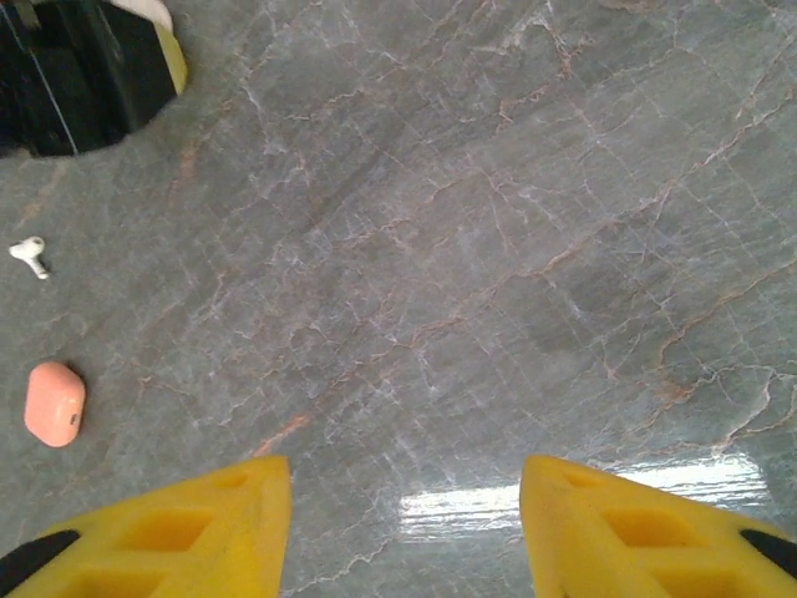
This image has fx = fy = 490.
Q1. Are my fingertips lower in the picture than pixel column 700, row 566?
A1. No.

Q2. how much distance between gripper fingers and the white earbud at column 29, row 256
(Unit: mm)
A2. About 389 mm straight-line.

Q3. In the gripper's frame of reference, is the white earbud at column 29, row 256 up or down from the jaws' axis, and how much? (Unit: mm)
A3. The gripper should go 58 mm down.

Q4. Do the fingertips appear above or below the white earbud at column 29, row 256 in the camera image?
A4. In the camera image, the fingertips are below the white earbud at column 29, row 256.

